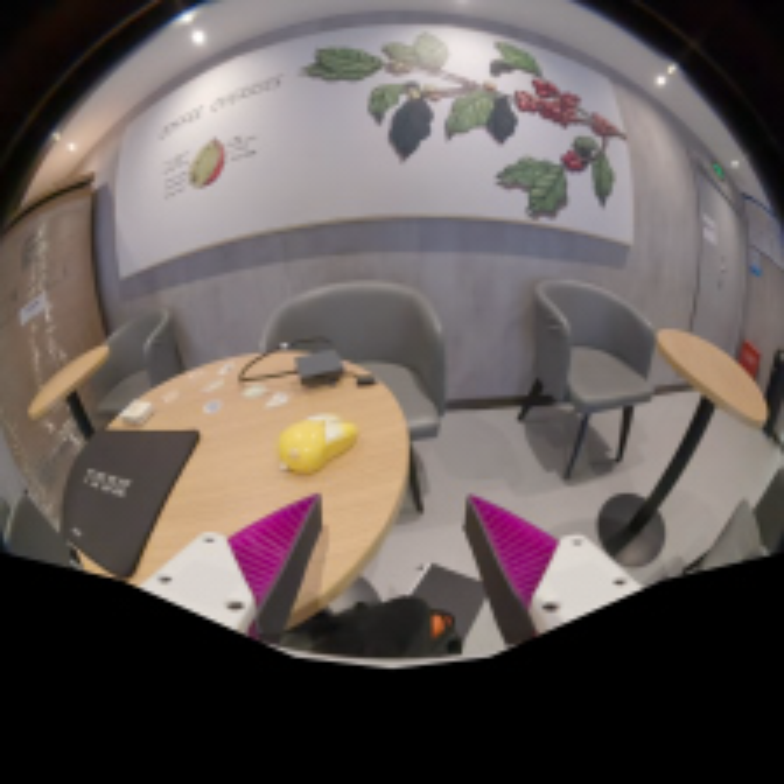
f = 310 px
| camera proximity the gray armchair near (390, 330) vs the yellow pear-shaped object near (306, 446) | the yellow pear-shaped object |
